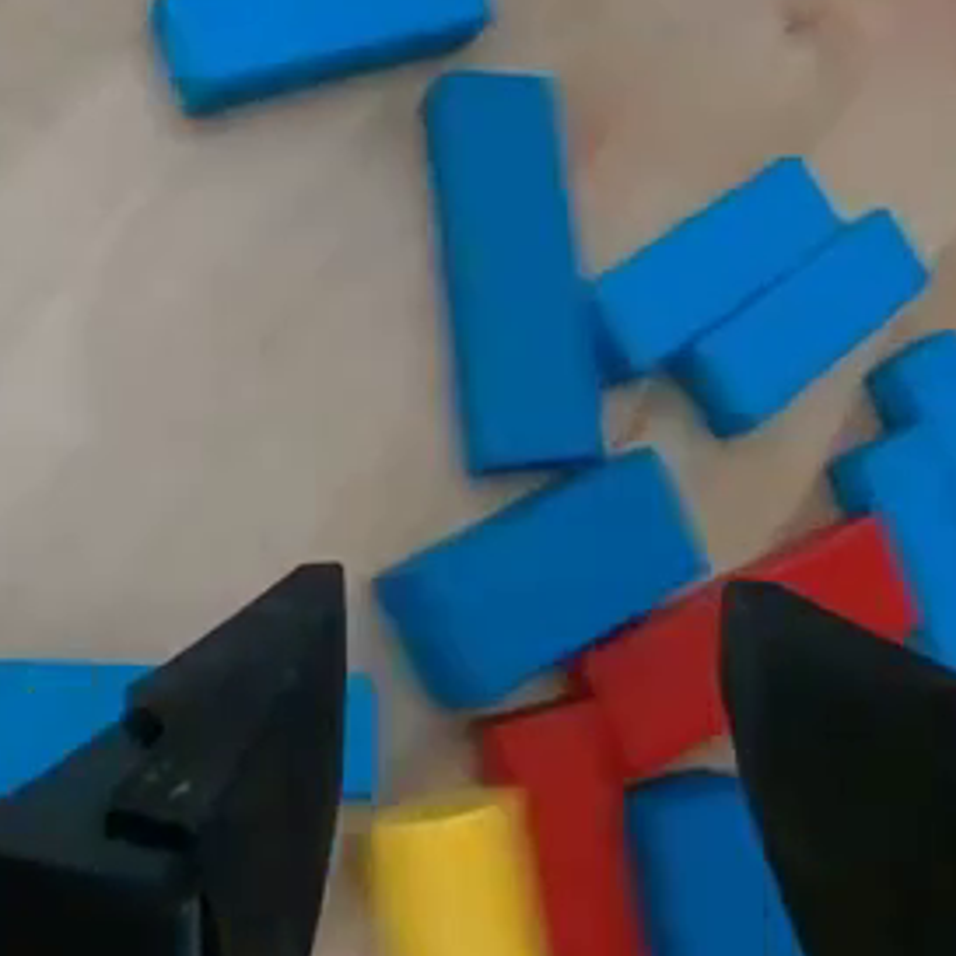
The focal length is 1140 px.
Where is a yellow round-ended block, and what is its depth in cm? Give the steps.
Location: (446, 849)
Edges: (383, 948), (538, 919)
Apparent span = sqrt((538 - 383)**2 + (948 - 919)**2) = 158 px
Real span ~ 2.9 cm
Distance = focal length * real span / apparent span = 1140 * 2.9 / 158 = 20.9 cm
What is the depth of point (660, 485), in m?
0.238
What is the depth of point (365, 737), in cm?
22.1
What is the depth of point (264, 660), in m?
0.084
